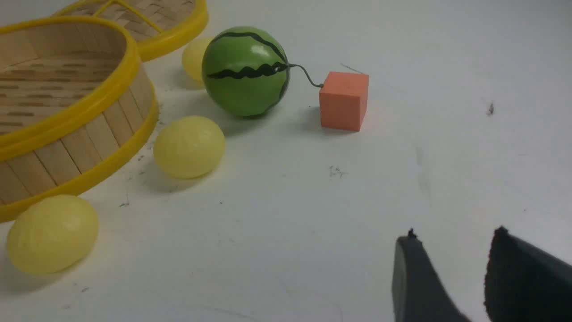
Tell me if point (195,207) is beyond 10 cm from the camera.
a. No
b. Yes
b. Yes
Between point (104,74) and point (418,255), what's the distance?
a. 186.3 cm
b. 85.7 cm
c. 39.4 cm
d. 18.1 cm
c. 39.4 cm
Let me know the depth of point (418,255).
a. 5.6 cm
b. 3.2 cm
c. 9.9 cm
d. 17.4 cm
c. 9.9 cm
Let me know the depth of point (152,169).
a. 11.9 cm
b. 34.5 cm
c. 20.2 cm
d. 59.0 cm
b. 34.5 cm
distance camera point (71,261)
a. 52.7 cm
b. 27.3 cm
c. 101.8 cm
b. 27.3 cm
